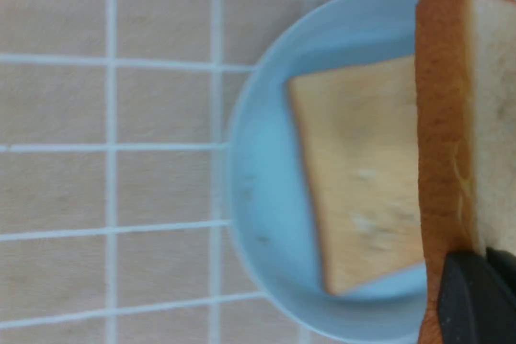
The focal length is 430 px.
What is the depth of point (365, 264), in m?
0.249
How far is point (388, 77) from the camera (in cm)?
24.8
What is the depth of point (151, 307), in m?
0.220
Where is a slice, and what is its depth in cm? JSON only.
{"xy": [352, 101], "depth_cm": 24.1}
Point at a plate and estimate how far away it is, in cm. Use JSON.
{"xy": [356, 31], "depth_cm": 24.6}
